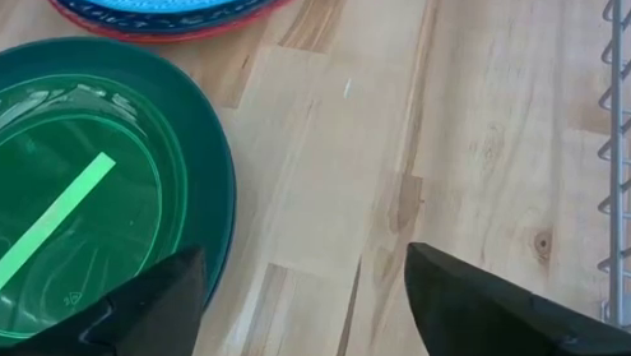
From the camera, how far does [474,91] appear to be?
9.54 inches

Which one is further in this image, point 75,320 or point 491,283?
point 491,283

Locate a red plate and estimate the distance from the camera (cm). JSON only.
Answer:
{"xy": [208, 29], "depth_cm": 24.1}

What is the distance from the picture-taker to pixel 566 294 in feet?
0.660

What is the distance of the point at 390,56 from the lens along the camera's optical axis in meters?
0.252

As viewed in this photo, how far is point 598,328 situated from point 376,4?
239mm

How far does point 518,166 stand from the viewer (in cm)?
22.5

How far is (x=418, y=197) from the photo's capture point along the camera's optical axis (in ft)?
0.722

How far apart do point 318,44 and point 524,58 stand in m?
0.119

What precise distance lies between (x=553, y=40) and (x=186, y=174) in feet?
0.728

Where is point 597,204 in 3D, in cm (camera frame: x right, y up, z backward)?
(13.9, -1.4, -21.7)

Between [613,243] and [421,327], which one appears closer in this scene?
[421,327]

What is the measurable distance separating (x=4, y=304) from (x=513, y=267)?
251mm

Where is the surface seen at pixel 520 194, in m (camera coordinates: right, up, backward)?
(0.103, -0.009, -0.219)

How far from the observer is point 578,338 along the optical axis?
0.208 feet

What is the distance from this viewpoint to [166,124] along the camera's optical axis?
8.43 inches

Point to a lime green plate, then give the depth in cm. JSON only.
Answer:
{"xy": [26, 241], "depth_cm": 20.4}

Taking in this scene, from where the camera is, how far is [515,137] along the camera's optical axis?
0.759 feet
